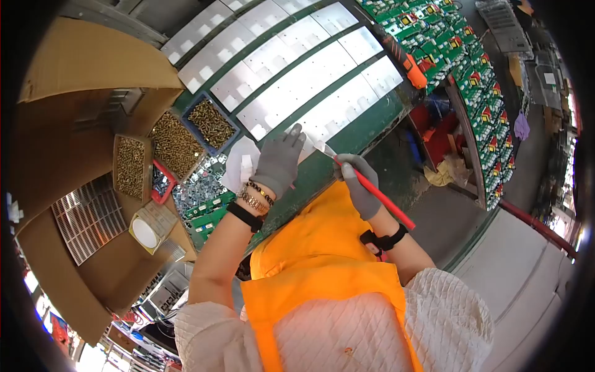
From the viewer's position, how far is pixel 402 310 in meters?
0.168

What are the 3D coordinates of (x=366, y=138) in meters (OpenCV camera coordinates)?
(0.186, -0.109, 0.485)

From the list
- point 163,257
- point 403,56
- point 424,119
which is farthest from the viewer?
point 424,119

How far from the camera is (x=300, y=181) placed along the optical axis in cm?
51.3

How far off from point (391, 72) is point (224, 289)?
630 millimetres

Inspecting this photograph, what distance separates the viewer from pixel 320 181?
20.57 inches

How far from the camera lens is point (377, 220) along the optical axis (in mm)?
369

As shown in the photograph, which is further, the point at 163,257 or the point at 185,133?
the point at 163,257

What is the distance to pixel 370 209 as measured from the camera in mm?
368

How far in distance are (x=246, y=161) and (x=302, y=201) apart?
0.615ft

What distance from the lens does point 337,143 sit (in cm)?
47.3

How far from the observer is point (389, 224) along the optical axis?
0.361 m

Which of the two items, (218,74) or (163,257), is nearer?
(218,74)

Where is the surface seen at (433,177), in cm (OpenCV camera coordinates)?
(92.4, -1.0, 105.8)

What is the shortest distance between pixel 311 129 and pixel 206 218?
38.0 cm

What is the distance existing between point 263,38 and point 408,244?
0.592 meters

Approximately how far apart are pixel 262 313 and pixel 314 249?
22.2 cm

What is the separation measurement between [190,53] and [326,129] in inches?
16.69

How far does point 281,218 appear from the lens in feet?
1.760

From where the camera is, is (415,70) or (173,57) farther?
(415,70)

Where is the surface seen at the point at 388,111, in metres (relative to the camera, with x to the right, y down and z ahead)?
(0.253, -0.188, 0.464)

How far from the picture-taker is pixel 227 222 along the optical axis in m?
0.328

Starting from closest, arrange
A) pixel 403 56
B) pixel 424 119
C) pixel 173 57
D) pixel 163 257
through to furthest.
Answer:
pixel 173 57 → pixel 403 56 → pixel 163 257 → pixel 424 119
